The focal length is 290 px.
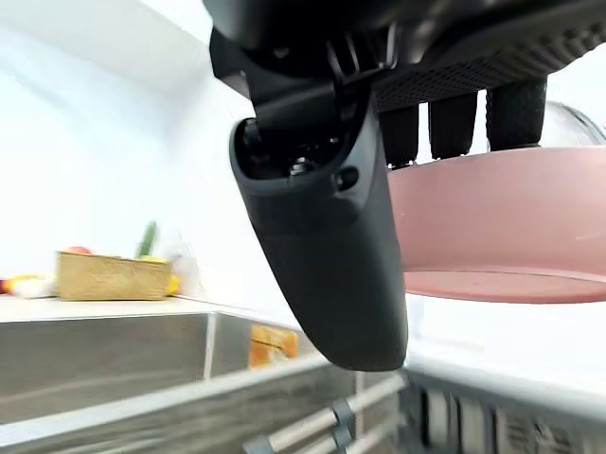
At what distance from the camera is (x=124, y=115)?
2.705ft

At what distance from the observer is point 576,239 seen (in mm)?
76

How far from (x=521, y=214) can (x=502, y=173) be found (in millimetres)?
12

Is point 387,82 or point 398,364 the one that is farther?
point 398,364

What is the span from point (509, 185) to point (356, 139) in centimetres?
5.6

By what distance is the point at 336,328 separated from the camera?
0.239 feet

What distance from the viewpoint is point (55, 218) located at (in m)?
0.720

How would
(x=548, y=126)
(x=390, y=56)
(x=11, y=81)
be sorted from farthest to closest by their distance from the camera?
(x=11, y=81), (x=548, y=126), (x=390, y=56)

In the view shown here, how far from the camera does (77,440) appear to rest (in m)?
0.183

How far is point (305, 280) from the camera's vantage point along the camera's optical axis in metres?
0.063

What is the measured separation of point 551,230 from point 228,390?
0.308 metres

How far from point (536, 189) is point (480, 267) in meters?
0.025

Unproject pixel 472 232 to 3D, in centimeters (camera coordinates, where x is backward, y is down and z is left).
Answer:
(-8.1, 0.0, -4.6)

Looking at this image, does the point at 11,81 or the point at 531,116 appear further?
the point at 11,81

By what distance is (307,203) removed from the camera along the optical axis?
0.049 meters

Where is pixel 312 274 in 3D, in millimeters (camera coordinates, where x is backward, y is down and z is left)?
(-61, 9, -1)

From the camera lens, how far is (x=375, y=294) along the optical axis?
2.55 inches

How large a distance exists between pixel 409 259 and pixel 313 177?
0.054 meters

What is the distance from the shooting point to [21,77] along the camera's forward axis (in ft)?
2.247

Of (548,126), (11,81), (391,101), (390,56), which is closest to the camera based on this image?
(390,56)

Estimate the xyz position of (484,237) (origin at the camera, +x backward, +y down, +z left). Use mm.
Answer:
(-80, 2, -49)

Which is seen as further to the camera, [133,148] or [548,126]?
[133,148]

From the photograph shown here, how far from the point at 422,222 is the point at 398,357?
0.039 meters
